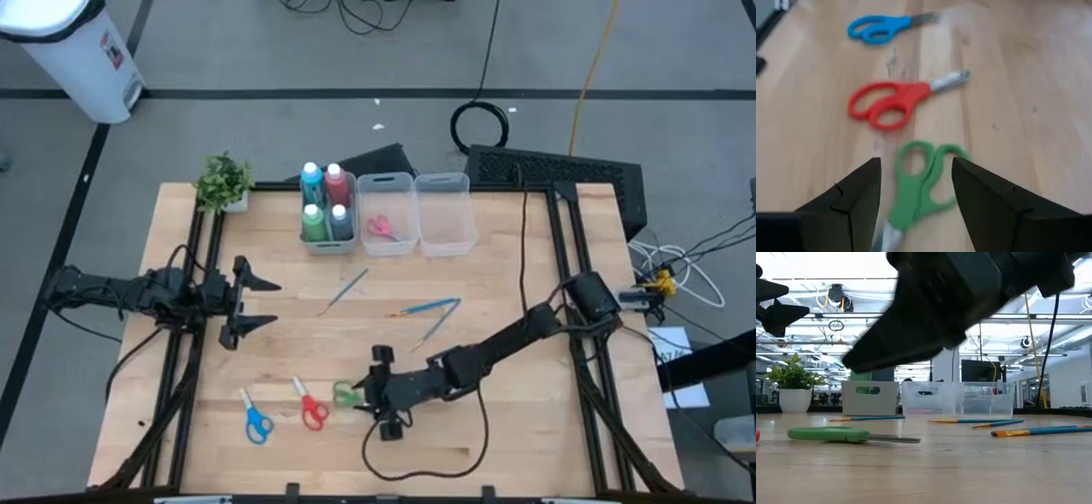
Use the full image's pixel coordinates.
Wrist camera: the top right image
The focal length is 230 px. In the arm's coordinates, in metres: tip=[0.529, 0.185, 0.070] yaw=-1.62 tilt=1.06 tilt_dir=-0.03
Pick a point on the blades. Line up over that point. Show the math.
Blades: pixel (887, 234)
Going straight down, the gripper lands at: (912, 202)
Gap right in the picture ≈ -0.015 m
Gap up in the picture ≈ -0.019 m
Picture right, in the arm's axes = (cos(yaw), sin(yaw)) = (cos(-1.62), sin(-1.62)) = (-0.049, -0.999)
Picture up, in the arm's axes = (-sin(yaw), cos(yaw)) = (0.999, -0.049)
Move = gap right × picture right + gap up × picture up = -0.015 × (-0.049, -0.999) + (-0.019) × (0.999, -0.049) = (-0.018, 0.016) m
Target = tip + move = (0.529, 0.185) + (-0.018, 0.016) = (0.511, 0.201) m
Length of the move = √((-0.018)² + 0.016²) = 0.024 m
Lined up already (within 0.02 m)? 0.024 ≥ 0.02, so no
